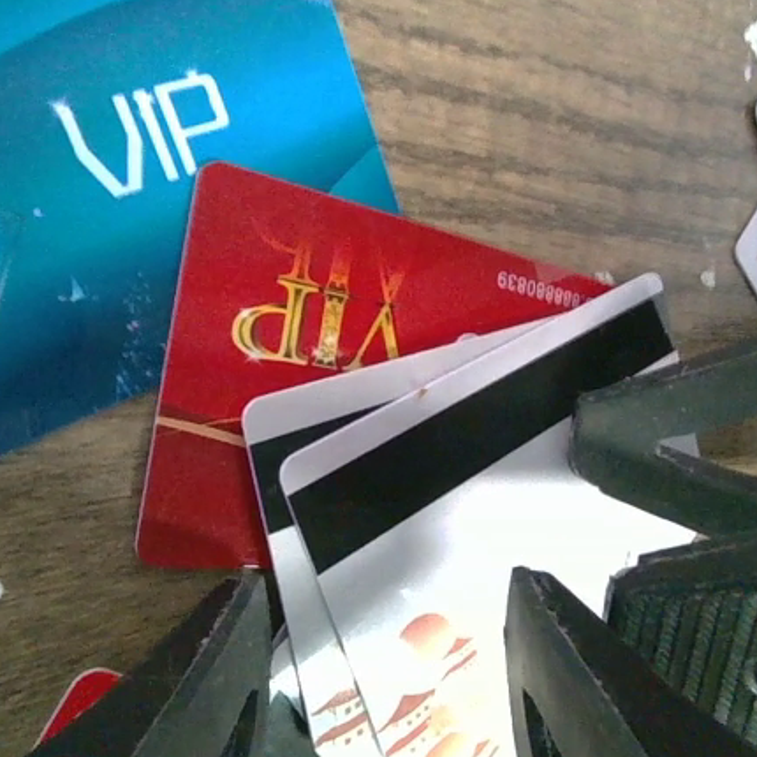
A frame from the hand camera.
Which vertical image direction gets the gripper out of the way of the blue VIP card @ (23, 101)? Answer: down
From the camera's view, does the blue VIP card @ (23, 101) sit to the right or to the left of the red VIP card @ (305, 286)? Answer: left
Looking from the red VIP card @ (305, 286) in the image, is the blue VIP card @ (23, 101) up or down? Answer: up
